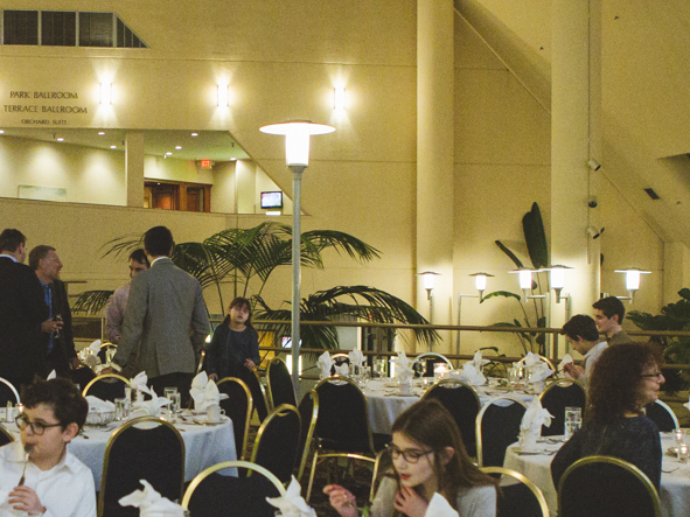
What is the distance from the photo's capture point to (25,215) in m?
15.1

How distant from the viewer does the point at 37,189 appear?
57.7 ft

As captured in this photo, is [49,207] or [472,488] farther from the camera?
[49,207]

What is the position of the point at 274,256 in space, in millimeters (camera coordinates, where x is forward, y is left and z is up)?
(12538, 828, 24)

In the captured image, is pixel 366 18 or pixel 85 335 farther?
pixel 366 18

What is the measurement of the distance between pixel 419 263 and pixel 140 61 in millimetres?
5241

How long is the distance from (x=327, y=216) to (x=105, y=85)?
392 centimetres

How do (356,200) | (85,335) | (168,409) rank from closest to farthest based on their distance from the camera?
1. (168,409)
2. (85,335)
3. (356,200)

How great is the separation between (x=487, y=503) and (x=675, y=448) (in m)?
2.29

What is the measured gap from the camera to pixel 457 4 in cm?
1707

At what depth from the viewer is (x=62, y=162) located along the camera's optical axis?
1803 centimetres

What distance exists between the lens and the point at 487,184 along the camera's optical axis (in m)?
17.4

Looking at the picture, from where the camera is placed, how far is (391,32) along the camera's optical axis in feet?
56.2

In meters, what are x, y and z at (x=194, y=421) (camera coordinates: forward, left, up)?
(5.62, 0.80, -0.86)

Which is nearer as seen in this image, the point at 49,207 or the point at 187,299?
the point at 187,299

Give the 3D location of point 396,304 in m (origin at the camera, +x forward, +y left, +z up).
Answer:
(12.66, -0.56, -0.53)

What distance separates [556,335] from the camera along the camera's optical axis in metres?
11.0

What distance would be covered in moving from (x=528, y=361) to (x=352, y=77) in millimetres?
9515

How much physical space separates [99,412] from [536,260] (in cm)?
1125

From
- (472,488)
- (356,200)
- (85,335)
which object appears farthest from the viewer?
(356,200)

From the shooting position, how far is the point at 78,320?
1418 centimetres

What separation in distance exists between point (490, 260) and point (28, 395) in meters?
14.5

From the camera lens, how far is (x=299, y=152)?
21.4ft
